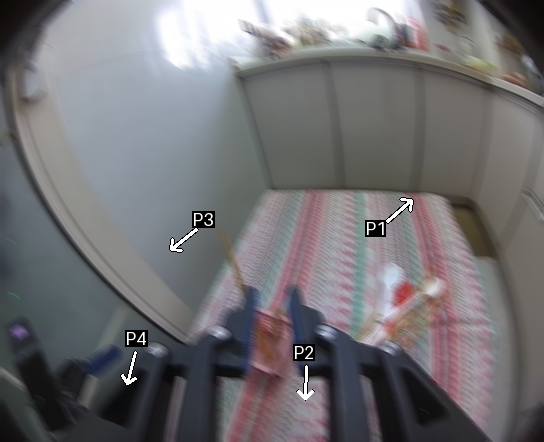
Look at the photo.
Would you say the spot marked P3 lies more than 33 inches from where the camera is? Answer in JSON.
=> {"estimate": false}
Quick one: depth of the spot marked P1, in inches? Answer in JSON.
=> {"estimate_in": 19.9}
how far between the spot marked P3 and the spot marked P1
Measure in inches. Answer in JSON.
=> {"estimate_in": 27.7}
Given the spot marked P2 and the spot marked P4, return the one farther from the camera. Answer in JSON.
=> {"estimate": "spot marked P2"}
